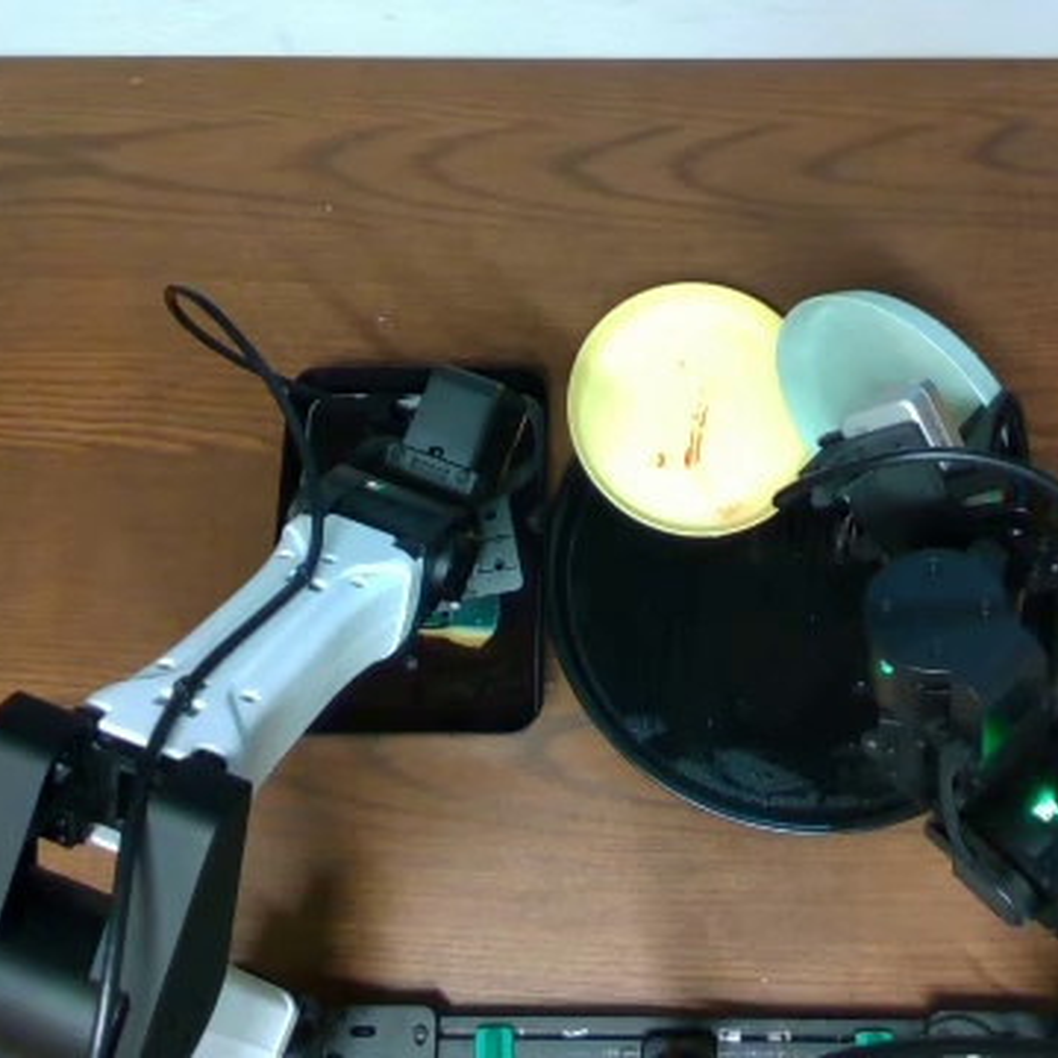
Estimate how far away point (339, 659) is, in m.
0.567
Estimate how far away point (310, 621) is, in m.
0.545
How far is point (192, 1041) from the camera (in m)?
0.487
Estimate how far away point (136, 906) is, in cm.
43.7
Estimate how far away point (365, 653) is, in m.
0.596
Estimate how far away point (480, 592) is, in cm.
81.2
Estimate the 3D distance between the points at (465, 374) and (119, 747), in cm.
29.5
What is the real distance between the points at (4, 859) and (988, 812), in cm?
38.1
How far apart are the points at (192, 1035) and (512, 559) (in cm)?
38.0
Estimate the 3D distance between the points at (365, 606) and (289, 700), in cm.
6.5
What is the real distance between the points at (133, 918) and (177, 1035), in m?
0.059
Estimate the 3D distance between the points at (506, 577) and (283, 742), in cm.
29.2
